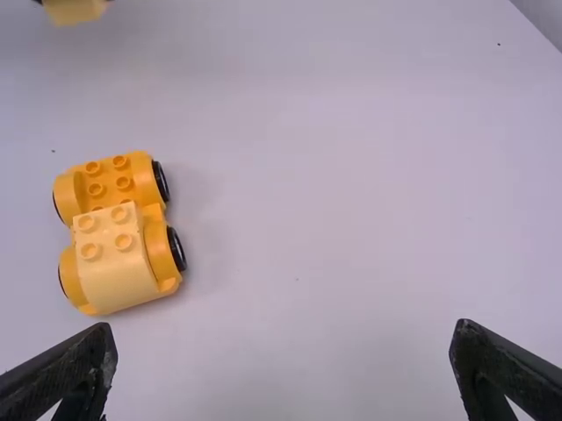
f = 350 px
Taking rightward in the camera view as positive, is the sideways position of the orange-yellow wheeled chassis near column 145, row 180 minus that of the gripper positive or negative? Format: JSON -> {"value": "negative"}
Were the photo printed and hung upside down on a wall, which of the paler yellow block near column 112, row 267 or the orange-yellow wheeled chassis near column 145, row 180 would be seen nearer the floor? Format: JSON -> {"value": "the orange-yellow wheeled chassis"}
